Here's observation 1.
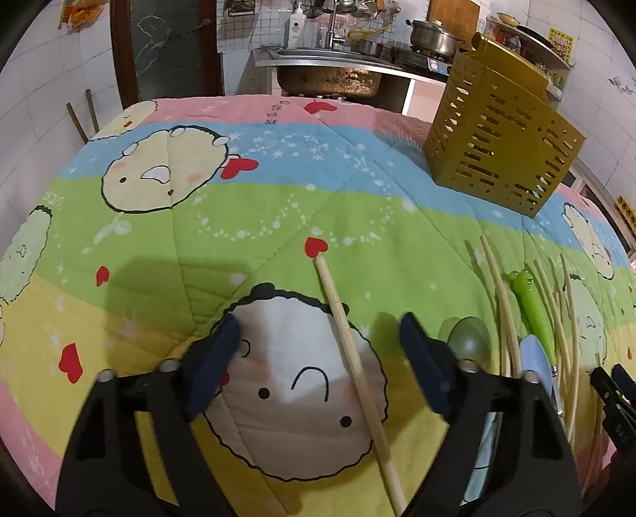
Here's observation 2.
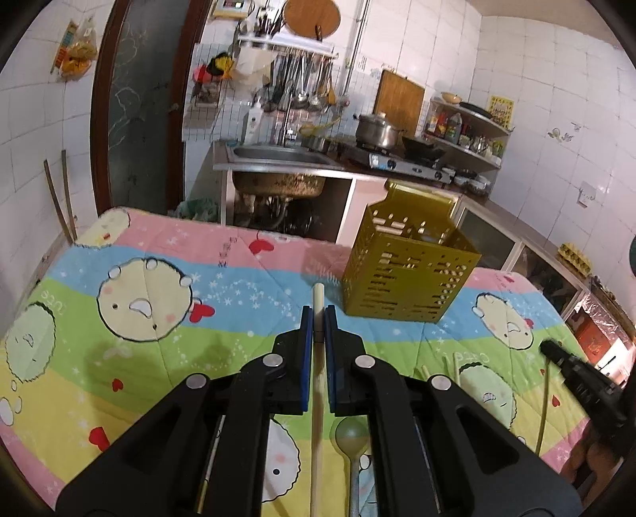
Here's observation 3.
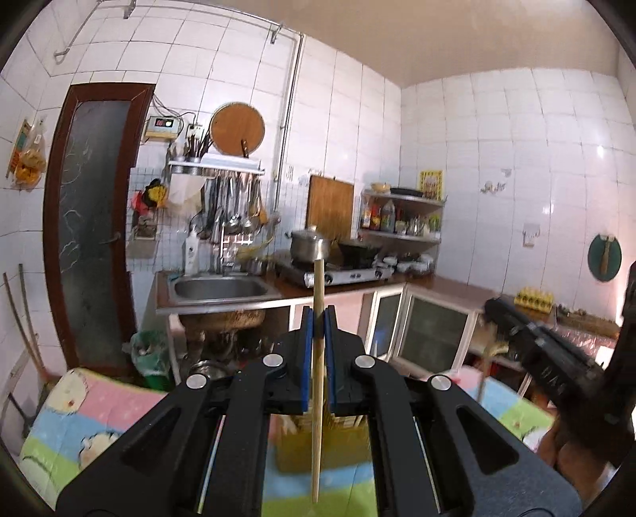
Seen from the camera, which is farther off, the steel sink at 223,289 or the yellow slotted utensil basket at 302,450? The steel sink
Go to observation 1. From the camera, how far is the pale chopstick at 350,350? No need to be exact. 11 centimetres
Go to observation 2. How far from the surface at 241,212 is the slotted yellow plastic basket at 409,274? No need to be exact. 137 centimetres
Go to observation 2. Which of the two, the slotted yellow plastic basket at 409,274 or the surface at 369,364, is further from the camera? The slotted yellow plastic basket at 409,274
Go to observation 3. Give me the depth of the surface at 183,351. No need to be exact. 133 centimetres
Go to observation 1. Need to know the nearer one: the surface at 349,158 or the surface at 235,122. The surface at 349,158
